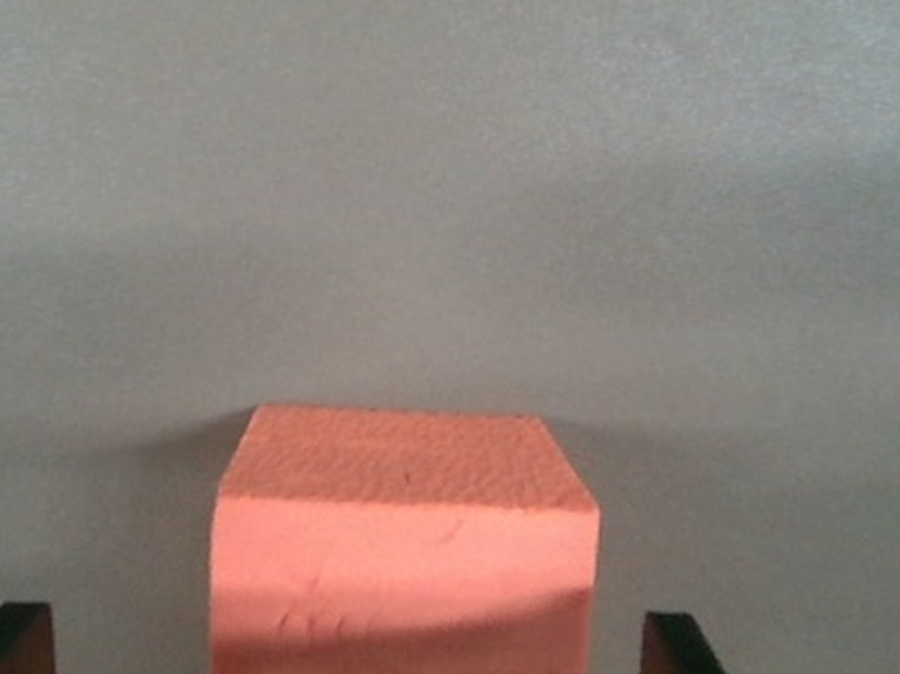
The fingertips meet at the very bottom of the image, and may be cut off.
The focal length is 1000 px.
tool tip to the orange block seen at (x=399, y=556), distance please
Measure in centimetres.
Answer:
approx 3 cm
